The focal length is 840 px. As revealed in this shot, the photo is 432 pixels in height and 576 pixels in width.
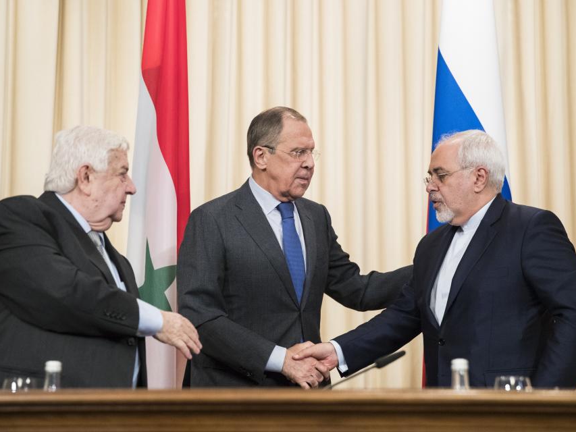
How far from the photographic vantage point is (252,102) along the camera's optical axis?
499 centimetres

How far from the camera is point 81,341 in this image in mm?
2731

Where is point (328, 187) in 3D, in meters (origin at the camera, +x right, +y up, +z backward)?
(0.24, 0.17, -4.97)

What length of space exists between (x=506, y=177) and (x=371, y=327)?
1.10 metres

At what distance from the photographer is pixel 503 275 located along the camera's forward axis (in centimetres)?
314

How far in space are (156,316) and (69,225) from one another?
0.44 m

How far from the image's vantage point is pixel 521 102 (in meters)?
5.14

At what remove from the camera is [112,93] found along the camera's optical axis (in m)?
4.92

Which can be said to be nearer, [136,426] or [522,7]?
[136,426]

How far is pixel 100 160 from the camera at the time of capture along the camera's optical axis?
2.95 m

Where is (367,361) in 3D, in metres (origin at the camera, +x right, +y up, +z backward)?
(0.35, -0.64, -3.68)

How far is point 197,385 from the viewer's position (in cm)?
346

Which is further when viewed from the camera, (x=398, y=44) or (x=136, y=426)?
(x=398, y=44)

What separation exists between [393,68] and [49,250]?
2.99m

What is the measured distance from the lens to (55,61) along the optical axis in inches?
184

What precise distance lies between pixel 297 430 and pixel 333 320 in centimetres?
297

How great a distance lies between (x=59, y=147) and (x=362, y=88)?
8.27 ft

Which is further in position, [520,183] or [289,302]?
[520,183]

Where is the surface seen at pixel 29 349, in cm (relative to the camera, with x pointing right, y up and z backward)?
(-82, -42, -265)

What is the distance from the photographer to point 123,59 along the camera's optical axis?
4.93 metres

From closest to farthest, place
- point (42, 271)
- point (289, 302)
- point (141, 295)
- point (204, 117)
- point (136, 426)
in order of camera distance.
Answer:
point (136, 426)
point (42, 271)
point (289, 302)
point (141, 295)
point (204, 117)

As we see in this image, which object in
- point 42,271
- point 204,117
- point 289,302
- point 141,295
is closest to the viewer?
point 42,271

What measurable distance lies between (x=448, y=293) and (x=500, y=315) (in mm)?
235
